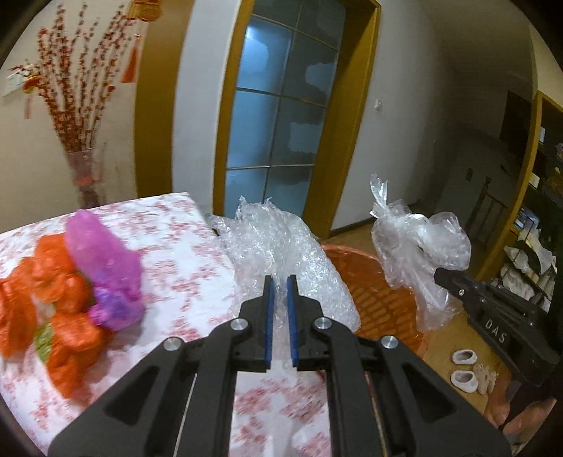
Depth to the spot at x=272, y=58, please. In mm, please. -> Maybe 1023 mm.
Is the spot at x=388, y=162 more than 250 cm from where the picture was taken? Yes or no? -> no
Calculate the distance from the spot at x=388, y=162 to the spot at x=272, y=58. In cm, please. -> ~151.2 cm
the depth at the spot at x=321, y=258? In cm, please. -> 16.9 cm or so.
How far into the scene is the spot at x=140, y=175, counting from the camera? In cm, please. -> 72.0 cm or so.
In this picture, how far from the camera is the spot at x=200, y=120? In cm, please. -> Around 76.7 cm.
